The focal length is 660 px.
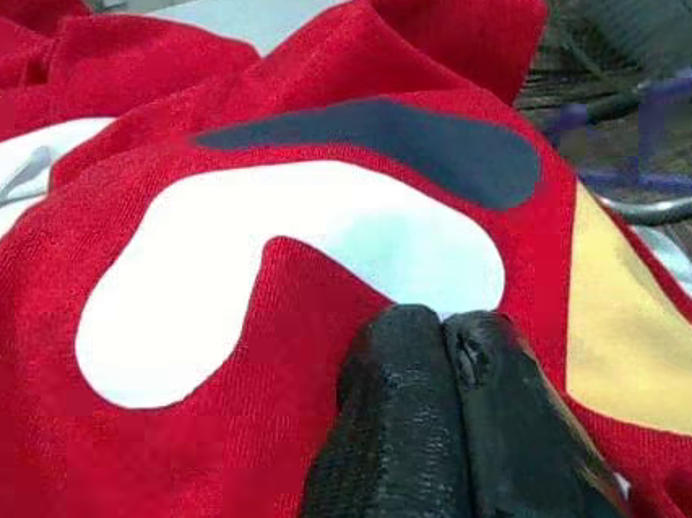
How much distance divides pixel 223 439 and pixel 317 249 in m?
0.036

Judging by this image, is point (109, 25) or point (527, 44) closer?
point (527, 44)

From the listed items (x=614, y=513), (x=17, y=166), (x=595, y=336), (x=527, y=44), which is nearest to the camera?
(x=614, y=513)

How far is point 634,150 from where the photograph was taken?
2.536 feet

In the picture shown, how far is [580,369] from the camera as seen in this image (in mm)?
107

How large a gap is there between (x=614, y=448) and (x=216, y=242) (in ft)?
0.230

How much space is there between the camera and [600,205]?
0.445ft

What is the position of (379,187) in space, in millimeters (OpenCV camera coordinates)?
(6, -13, 123)

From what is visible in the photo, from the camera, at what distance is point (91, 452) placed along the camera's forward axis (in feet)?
0.297

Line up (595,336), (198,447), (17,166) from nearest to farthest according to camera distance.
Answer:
(198,447), (595,336), (17,166)

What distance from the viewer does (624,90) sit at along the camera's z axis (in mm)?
743

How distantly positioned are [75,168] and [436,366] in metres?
0.162

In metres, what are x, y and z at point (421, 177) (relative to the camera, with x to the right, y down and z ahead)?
(0.015, -0.016, 0.130)

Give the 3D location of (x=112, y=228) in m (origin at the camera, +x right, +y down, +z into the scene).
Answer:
(-0.040, -0.005, 0.117)

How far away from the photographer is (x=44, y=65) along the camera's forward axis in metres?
0.307

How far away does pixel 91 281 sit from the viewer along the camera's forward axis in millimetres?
109

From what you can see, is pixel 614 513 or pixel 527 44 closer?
pixel 614 513

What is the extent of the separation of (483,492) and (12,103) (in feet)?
0.845

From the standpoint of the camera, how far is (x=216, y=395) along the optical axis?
0.092 meters

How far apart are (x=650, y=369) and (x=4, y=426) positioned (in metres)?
0.098

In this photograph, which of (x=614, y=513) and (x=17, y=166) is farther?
(x=17, y=166)

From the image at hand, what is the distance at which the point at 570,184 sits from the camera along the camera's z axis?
0.445ft
